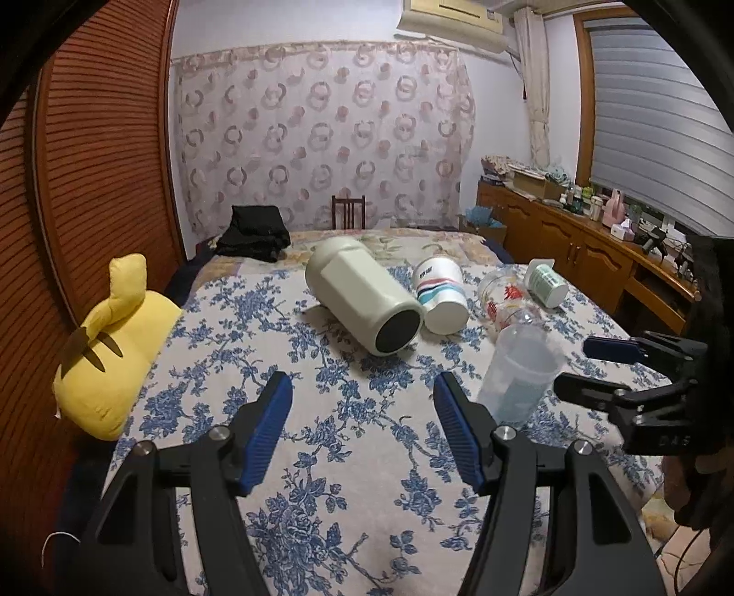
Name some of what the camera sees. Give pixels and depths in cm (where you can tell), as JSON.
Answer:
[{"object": "yellow plush", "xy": [113, 349]}, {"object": "wooden cabinet", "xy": [583, 257], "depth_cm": 113.4}]

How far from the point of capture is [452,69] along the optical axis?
150.6cm

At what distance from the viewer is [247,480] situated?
0.203 ft

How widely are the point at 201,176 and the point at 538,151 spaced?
2.526 metres

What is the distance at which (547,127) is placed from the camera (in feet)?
4.886

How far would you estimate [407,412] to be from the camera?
0.742 feet

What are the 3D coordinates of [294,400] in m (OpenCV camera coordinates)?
(-0.062, 0.085, 0.233)

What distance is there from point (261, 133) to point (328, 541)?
2.132 meters

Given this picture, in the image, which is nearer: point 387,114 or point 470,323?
point 470,323

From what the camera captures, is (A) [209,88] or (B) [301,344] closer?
(B) [301,344]

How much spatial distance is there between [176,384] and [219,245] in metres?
1.008

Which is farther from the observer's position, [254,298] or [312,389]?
[254,298]

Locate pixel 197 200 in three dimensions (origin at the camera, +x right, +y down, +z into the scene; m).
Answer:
(-1.273, -0.789, 1.762)

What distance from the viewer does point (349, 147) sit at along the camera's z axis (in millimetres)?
1797

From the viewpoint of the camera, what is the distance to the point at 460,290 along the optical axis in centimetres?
30.7

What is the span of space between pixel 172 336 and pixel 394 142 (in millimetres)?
2001

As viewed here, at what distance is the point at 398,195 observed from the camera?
2035mm

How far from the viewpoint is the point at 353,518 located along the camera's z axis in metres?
0.146
